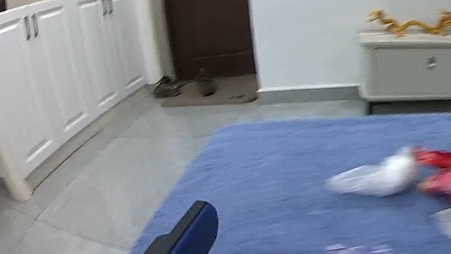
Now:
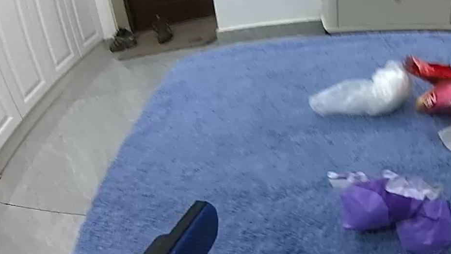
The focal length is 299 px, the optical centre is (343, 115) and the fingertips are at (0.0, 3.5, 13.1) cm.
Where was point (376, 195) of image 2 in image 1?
out of view
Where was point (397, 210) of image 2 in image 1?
out of view
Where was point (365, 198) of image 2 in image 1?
out of view
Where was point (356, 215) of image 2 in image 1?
out of view
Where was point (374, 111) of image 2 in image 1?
[382, 193]
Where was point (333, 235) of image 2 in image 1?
out of view
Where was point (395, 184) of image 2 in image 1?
out of view
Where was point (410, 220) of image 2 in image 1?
out of view
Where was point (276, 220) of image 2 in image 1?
out of view
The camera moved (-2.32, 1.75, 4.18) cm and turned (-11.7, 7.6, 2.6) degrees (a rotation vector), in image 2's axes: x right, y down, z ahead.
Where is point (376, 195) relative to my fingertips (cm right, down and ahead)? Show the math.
Match in image 1: out of view, so can't triangulate
Estimated depth ≈ 14.7 cm
Right of the camera ≈ 1.7 cm
Down from the camera ≈ 4.1 cm
From the fingertips = (right, down, depth) − fingertips = (1.7, 4.1, 14.7) − (0.0, 3.5, 13.1) = (1.7, 0.6, 1.6) cm
Would closing now pinch that exact spot? maybe
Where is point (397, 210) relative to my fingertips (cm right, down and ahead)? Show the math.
Match in image 1: out of view, so can't triangulate
Estimated depth ≈ 14.5 cm
Right of the camera ≈ 2.8 cm
Down from the camera ≈ 4.8 cm
From the fingertips = (right, down, depth) − fingertips = (2.8, 4.8, 14.5) − (0.0, 3.5, 13.1) = (2.8, 1.3, 1.4) cm
Would closing now pinch that exact spot? maybe
